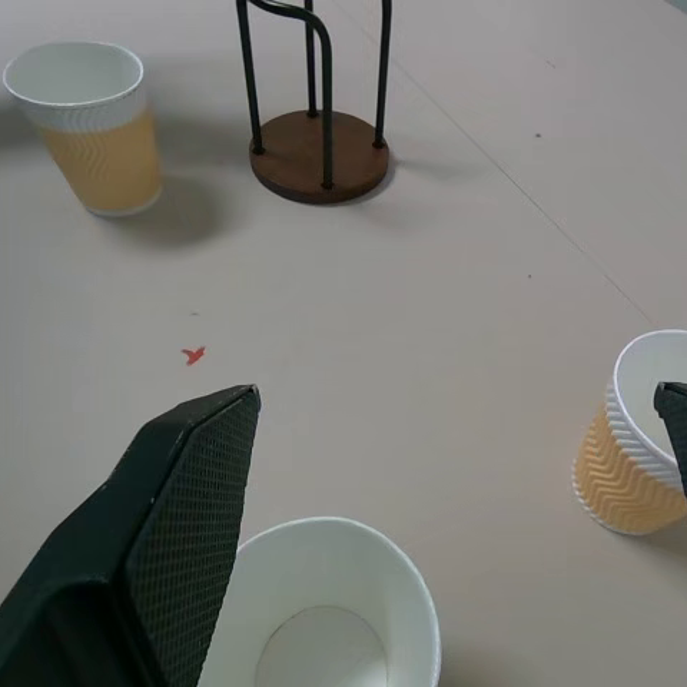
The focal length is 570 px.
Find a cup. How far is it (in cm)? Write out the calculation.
Position in the image: (60, 82)
Edges: (50, 153), (146, 90)
Size in the image = √((146 - 50)² + (153 - 90)²) = 115 px
True size ≈ 6.8 cm
Depth = focal length · true size / size in the image = 570 · 6.8 / 115 = 33.7 cm
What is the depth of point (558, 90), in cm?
52.7
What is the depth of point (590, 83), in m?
0.54
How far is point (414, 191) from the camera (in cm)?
41.6
